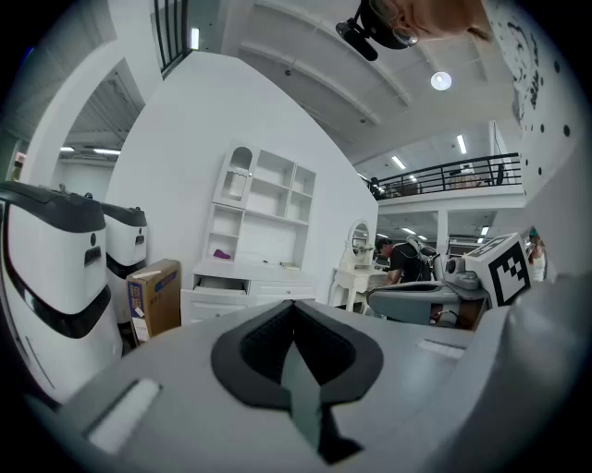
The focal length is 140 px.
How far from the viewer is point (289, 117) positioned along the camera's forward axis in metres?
1.618

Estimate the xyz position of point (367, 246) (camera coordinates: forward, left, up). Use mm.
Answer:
(2196, -1227, -221)

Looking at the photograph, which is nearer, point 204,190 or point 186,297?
point 186,297

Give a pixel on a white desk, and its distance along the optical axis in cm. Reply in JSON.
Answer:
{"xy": [241, 297], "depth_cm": 65.7}

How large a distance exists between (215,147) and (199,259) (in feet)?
3.918

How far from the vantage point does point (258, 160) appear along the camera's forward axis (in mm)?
1419

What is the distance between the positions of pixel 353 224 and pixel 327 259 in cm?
72.4

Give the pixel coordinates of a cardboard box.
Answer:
(154, 296)

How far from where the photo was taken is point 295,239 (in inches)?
66.52

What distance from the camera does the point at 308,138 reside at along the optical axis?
5.780 ft

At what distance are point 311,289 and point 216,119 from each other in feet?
6.790

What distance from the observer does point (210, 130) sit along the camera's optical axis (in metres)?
1.201

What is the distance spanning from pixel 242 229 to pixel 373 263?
7.055 feet

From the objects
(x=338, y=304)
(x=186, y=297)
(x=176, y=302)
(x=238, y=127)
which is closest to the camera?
(x=186, y=297)

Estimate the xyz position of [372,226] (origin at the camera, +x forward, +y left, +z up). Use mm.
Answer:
(2387, -1429, 118)

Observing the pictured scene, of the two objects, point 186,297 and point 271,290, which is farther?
point 271,290

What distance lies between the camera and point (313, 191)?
59.57 inches

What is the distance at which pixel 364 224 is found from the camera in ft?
7.267

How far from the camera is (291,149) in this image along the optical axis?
1.649m
